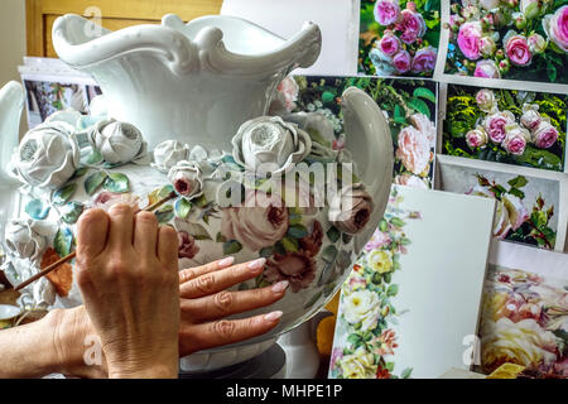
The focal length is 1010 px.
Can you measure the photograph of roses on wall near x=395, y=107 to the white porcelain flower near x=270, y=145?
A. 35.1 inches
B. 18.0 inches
B.
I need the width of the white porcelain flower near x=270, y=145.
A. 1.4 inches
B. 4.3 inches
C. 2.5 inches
C.
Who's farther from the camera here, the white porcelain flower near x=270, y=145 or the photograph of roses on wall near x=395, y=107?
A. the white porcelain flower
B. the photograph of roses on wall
B.
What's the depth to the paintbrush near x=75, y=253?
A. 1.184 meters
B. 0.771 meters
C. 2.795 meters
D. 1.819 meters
B.
